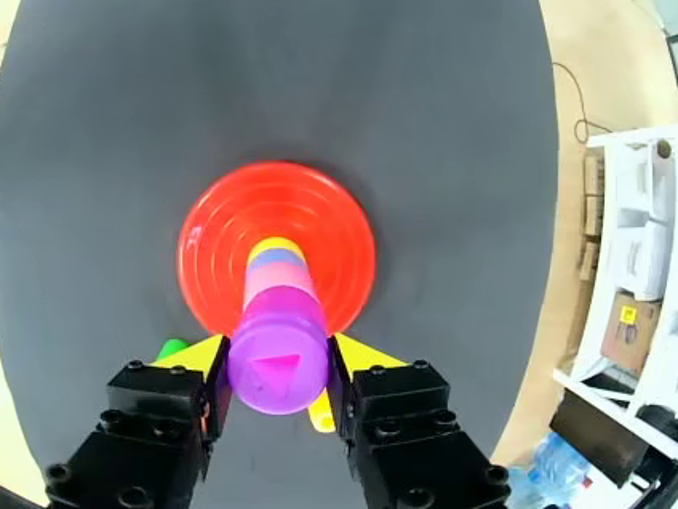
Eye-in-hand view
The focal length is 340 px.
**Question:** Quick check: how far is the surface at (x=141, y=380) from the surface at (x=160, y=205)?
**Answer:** 23.6 cm

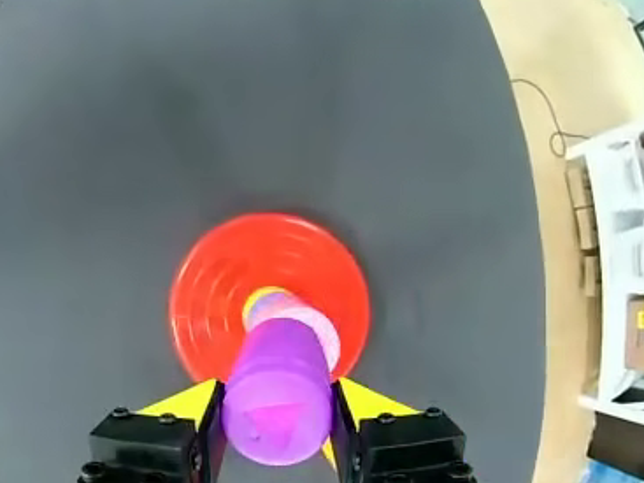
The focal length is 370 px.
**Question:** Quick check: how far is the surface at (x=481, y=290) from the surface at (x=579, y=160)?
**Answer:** 135.7 cm

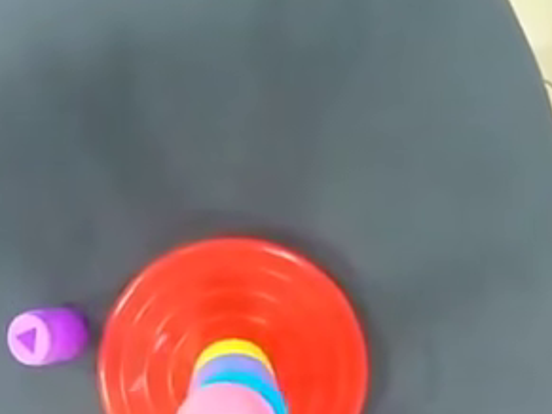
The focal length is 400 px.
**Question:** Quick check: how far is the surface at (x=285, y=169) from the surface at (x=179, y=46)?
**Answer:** 12.9 cm

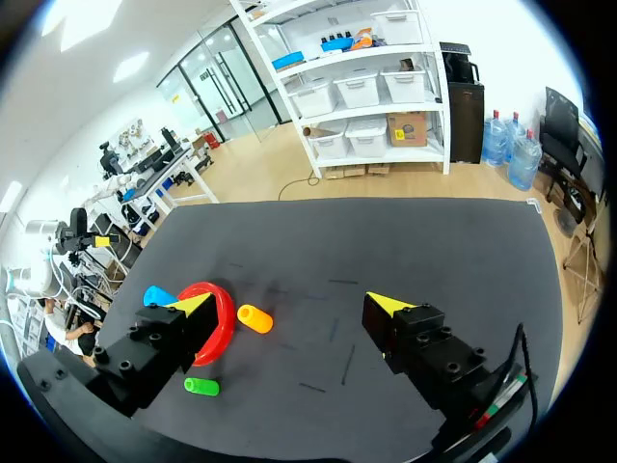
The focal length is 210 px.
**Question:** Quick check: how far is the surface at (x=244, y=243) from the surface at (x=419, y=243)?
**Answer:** 34.8 cm

